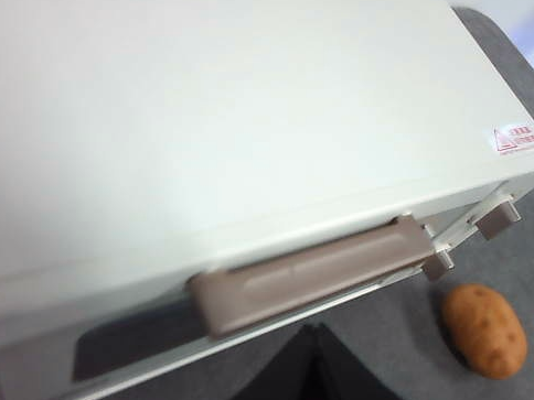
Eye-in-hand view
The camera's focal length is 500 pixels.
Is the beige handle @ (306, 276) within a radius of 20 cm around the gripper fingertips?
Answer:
yes
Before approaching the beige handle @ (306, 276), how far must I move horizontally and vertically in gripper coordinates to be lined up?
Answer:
0.5 cm left, 2.7 cm down
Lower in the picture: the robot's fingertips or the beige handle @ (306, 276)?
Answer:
the robot's fingertips
